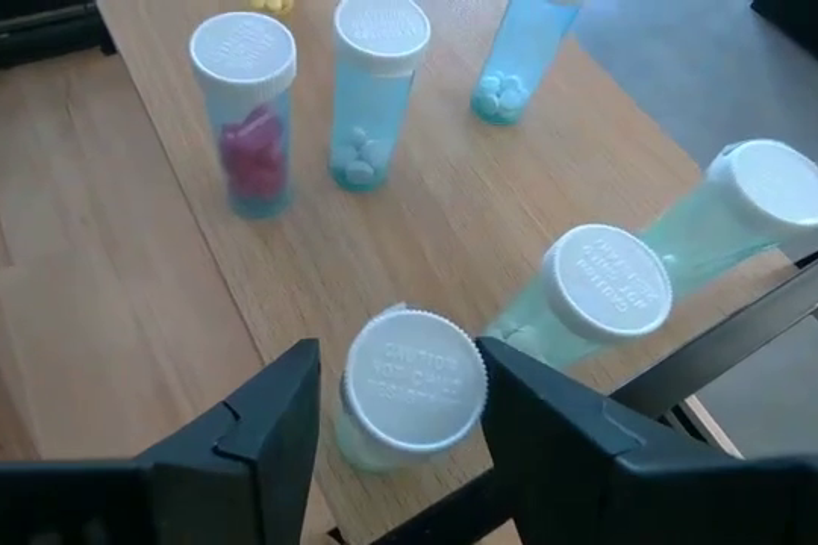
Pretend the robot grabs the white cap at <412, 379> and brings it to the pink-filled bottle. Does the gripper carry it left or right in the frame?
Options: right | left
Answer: left
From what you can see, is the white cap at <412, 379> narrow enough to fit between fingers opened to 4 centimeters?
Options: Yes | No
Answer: Yes
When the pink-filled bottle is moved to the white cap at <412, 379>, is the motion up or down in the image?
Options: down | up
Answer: down
